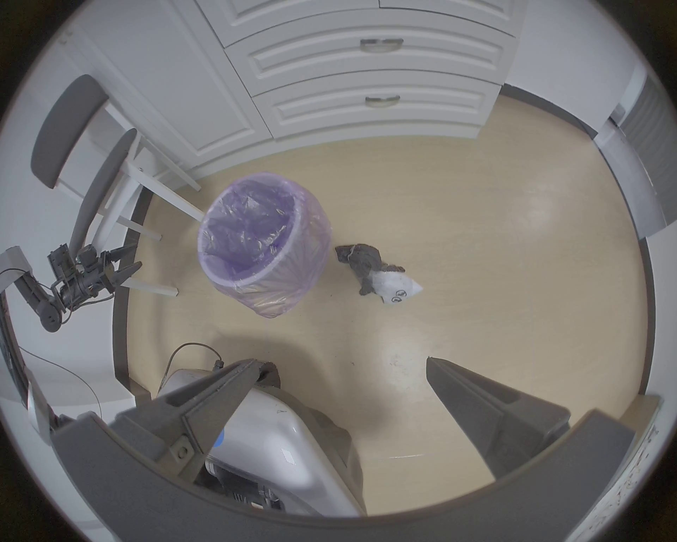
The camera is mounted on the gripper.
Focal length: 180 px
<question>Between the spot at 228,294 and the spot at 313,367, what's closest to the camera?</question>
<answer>the spot at 228,294</answer>
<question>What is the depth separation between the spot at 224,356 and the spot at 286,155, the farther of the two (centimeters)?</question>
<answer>14.8 centimeters</answer>
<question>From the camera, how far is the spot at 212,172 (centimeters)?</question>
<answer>70.8 centimeters</answer>
